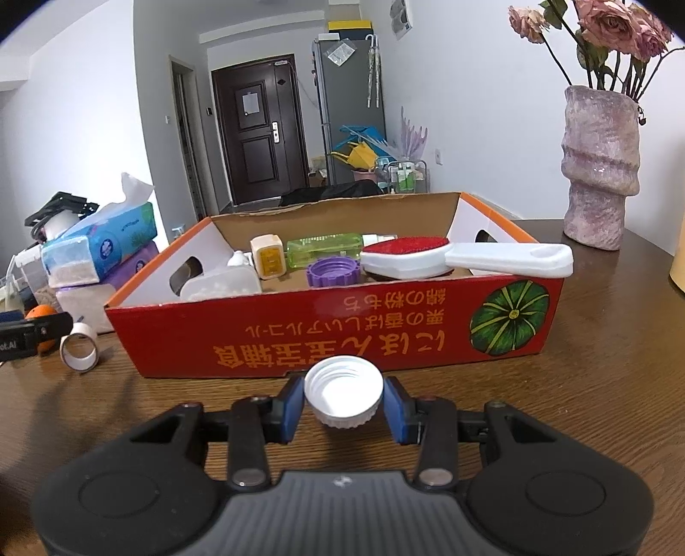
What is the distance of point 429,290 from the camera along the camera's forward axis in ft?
0.57

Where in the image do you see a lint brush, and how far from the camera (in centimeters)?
(428,257), 23.3 centimeters

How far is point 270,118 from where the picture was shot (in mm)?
3744

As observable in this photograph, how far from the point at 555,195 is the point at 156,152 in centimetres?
279.2

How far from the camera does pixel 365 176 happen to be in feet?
7.51

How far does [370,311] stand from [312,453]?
88 millimetres

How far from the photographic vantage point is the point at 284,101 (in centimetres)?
364.1

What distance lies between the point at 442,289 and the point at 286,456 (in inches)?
5.07

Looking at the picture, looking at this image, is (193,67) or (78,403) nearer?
(78,403)

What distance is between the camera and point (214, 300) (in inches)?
7.08

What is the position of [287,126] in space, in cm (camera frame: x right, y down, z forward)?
(-78.8, -252.2, 384.4)

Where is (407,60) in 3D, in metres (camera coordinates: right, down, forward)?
(0.415, -1.641, 1.597)

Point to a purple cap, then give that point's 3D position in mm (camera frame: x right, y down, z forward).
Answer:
(334, 274), at (-10, -34, 308)

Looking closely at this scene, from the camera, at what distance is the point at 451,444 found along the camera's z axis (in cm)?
6.9

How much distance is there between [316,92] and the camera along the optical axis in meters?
3.62

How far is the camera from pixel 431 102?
1.46 m

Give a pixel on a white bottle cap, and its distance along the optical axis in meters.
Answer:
(343, 394), 0.141 meters

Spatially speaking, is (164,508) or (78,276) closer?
(164,508)

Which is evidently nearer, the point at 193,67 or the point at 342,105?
the point at 342,105

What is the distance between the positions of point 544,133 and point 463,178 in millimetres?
637
